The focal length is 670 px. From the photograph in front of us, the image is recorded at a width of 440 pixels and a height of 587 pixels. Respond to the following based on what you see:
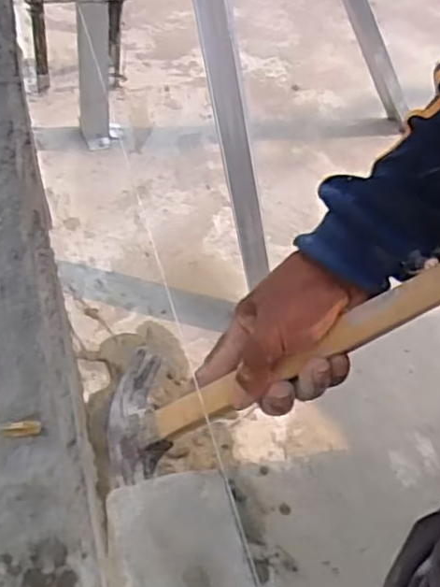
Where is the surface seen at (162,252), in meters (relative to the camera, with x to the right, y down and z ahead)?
(-0.074, -0.052, 0.860)

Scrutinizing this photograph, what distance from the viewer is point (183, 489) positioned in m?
0.43

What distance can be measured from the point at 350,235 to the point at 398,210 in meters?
0.03

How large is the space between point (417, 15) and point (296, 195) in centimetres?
67.2

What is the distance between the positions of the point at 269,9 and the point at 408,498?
1035 mm

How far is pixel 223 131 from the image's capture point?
71.9 centimetres

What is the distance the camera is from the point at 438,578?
0.816 ft

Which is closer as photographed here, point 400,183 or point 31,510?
point 400,183

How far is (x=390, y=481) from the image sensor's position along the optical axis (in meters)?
0.69

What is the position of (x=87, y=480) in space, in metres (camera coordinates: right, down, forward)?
(-0.178, 0.250, 0.918)

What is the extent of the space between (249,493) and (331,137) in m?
0.60

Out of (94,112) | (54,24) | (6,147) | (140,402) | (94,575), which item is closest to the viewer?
(140,402)

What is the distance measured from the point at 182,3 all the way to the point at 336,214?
3.397 ft

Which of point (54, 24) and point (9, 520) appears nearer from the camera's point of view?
point (9, 520)

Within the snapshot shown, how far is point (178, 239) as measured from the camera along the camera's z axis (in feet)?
2.89

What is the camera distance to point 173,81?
1.10m

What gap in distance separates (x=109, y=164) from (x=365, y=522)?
58.4 centimetres

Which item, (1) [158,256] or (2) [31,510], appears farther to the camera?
(2) [31,510]

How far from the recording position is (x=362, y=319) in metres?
0.43

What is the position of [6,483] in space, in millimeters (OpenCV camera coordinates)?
(-342, 303, 1094)

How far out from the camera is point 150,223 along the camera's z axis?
89.1 cm

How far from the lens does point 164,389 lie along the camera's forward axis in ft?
2.37

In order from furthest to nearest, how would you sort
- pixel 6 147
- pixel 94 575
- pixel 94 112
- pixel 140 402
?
1. pixel 6 147
2. pixel 94 112
3. pixel 94 575
4. pixel 140 402
